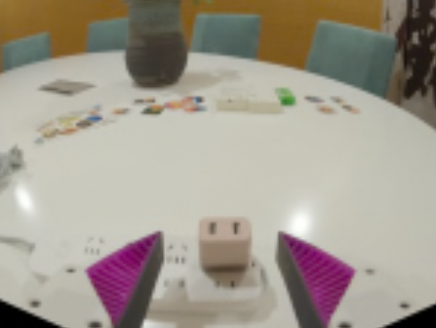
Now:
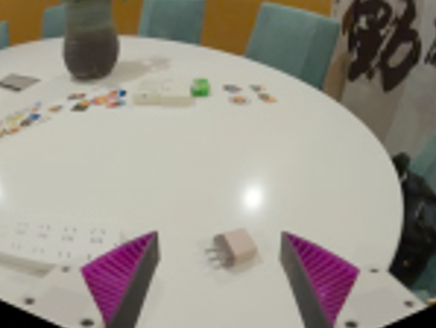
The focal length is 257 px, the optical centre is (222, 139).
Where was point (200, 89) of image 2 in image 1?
[285, 97]
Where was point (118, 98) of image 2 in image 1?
[195, 103]
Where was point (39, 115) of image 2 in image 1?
[100, 117]
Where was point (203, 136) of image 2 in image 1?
[305, 141]
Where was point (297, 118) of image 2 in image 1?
[385, 127]
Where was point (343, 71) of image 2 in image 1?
[400, 89]
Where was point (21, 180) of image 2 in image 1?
[86, 184]
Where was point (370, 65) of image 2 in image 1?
[423, 82]
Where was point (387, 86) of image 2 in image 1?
out of view
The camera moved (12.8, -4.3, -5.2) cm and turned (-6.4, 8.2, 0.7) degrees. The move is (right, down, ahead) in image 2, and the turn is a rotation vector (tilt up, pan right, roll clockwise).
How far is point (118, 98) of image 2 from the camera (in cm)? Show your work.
Same point in image 1: (195, 103)
Lens distortion: too large to triangulate
Estimated depth ≈ 64.9 cm
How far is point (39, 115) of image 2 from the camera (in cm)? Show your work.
Same point in image 1: (100, 117)
Lens distortion: too large to triangulate
Estimated depth ≈ 55.2 cm
